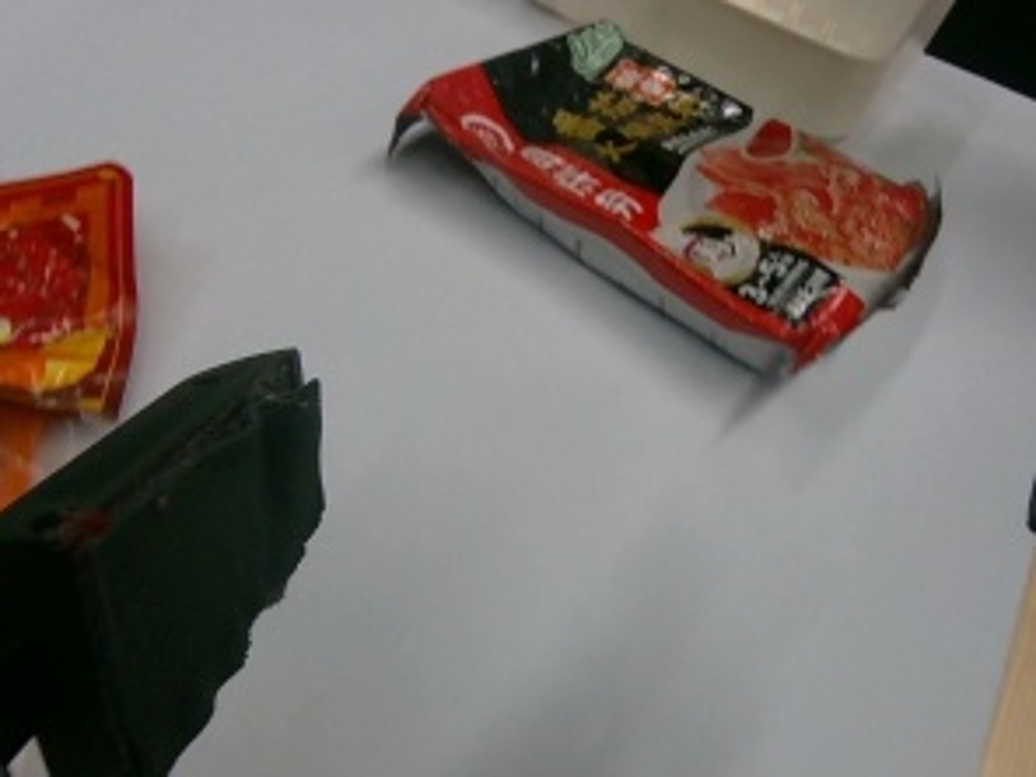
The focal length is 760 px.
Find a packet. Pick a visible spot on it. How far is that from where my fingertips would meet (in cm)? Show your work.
Where the fingertips would meet: at (671, 401), depth ≈ 11.2 cm
Packet: at (754, 232), depth ≈ 27.1 cm
Forward = object depth - fingertip depth = 27.1 - 11.2 = 15.9 cm
Right of the fingertips ≈ 4.5 cm
Down from the fingertips ≈ -5.1 cm
Straight-line distance = √(forward² + right² + down²) = √(15.9² + 4.5² + (-5.1)²) = 17.3 cm
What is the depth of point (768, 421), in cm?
25.5
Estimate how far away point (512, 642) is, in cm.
18.6
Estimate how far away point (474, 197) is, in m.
0.308
